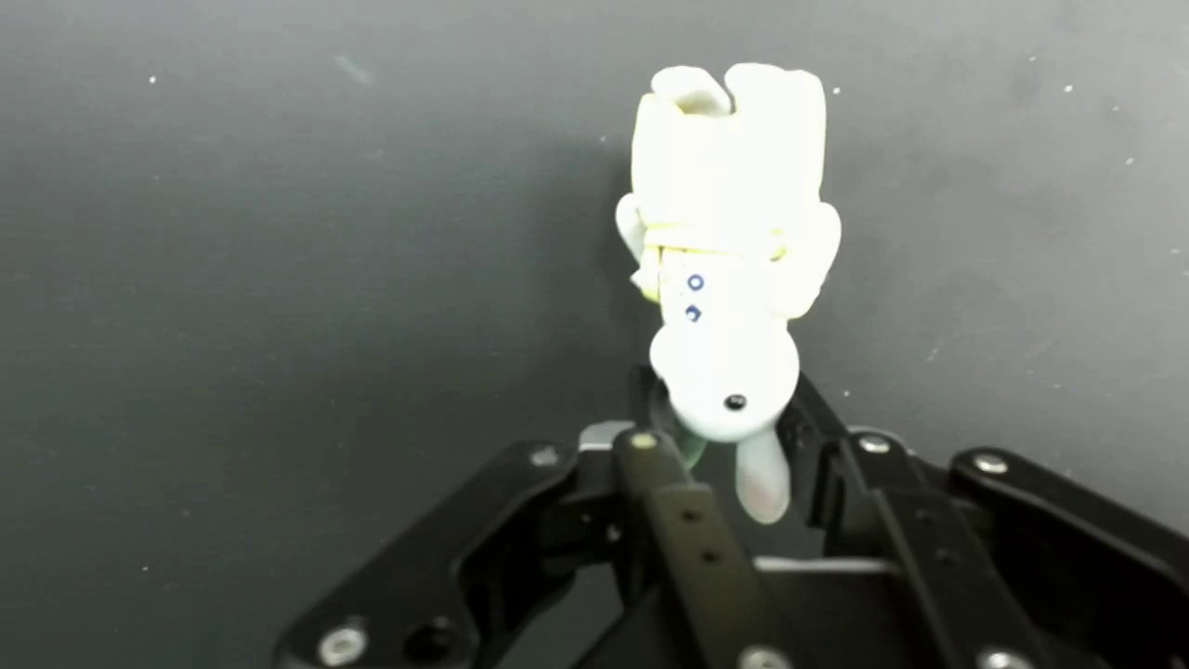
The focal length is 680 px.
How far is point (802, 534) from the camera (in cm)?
22.3
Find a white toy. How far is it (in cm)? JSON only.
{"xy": [728, 224], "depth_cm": 14.4}
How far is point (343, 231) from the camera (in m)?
0.192
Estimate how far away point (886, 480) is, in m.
0.115
